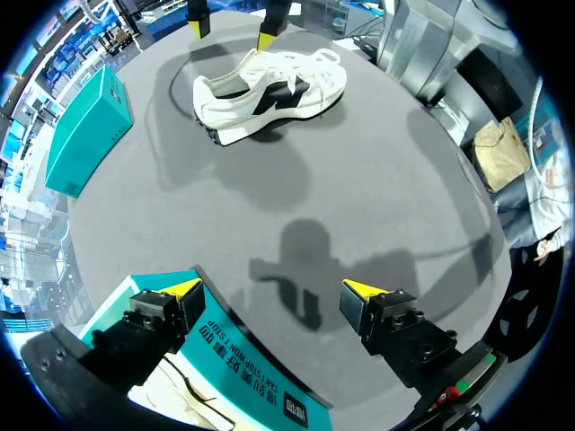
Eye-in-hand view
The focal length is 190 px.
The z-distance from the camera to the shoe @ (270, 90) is 23.8 cm.
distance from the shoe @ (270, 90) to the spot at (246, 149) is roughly 10.9 cm
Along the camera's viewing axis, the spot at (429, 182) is 28.2 cm out.
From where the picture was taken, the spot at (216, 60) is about 37.0 cm away.
